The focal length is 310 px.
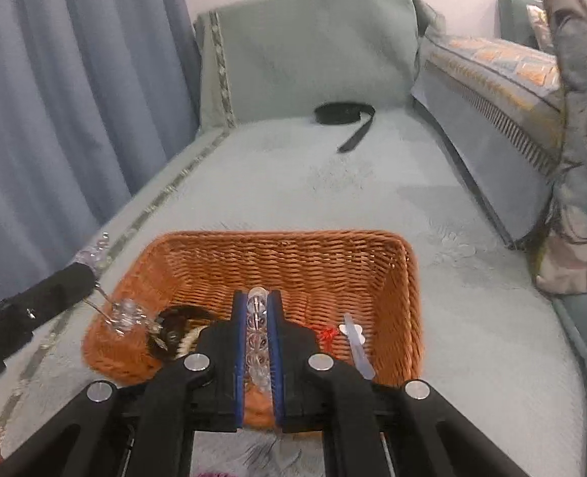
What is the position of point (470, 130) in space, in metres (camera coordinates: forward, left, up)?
(0.513, -0.351, 0.202)

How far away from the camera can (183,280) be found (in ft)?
1.202

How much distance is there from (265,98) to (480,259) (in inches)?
34.07

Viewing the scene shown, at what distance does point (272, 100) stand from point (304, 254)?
81.4cm

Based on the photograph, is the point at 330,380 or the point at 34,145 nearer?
the point at 330,380

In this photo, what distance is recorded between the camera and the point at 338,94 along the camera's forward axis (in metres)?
0.929

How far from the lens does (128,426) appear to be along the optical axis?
0.059 m

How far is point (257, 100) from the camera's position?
98.3cm

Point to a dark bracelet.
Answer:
(178, 328)

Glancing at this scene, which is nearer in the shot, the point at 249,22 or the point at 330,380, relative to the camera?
the point at 330,380

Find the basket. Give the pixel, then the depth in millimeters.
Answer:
(360,262), 309 millimeters

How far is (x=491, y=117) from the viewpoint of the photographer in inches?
16.94

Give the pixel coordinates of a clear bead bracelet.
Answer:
(257, 331)

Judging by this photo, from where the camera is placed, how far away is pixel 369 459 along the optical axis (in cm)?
5.0

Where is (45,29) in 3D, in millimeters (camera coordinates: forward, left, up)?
(410, 537, 471)

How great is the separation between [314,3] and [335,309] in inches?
38.58

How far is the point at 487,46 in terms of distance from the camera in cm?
55.6

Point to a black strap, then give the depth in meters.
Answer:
(342,115), 0.851 meters

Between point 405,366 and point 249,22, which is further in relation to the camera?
point 249,22

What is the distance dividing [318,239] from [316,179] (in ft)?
0.907

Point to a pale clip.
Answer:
(355, 346)

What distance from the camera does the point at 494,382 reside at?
222 millimetres
